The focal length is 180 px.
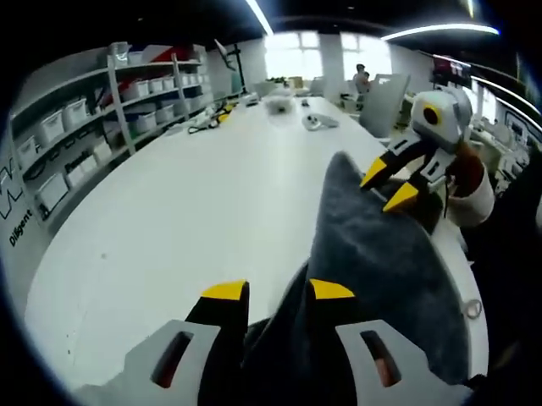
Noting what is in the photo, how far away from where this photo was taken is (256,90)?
2.53 meters

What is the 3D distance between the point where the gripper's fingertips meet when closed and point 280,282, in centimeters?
5.9

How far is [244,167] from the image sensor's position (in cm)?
39.3

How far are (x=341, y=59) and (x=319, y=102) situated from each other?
15.755ft

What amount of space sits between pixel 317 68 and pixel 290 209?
568.6 cm

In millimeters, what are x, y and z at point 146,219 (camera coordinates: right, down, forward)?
(-250, 34, 286)

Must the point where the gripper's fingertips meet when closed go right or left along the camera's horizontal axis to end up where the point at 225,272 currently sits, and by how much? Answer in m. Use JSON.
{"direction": "left", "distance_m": 0.052}

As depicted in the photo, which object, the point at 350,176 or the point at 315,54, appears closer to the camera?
the point at 350,176

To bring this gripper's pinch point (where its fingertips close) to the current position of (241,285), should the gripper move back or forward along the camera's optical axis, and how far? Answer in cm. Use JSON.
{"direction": "back", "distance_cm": 3.1}

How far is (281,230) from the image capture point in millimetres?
231

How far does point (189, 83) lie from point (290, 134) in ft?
11.65

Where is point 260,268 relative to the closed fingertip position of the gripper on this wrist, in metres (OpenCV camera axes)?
(-0.012, 0.023, 0.065)

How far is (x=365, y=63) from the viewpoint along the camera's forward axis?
12.132 ft

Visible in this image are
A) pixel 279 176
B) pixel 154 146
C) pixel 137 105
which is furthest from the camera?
pixel 137 105

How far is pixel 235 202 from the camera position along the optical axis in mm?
291

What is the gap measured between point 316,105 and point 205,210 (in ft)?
3.40

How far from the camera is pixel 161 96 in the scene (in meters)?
2.49

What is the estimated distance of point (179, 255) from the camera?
0.698 ft

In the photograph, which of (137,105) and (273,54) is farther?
(273,54)

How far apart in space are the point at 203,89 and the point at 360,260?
15.558 ft

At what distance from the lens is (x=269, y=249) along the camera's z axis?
0.687ft

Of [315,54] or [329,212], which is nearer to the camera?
[329,212]

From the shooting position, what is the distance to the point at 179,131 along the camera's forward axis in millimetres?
946

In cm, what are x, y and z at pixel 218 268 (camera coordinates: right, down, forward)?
(-6.5, 7.8, 19.3)

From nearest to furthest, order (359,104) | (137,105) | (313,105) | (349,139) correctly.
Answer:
1. (349,139)
2. (313,105)
3. (137,105)
4. (359,104)

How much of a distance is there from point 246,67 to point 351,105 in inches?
130.08

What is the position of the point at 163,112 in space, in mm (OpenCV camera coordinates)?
(-1851, -1503, 2329)
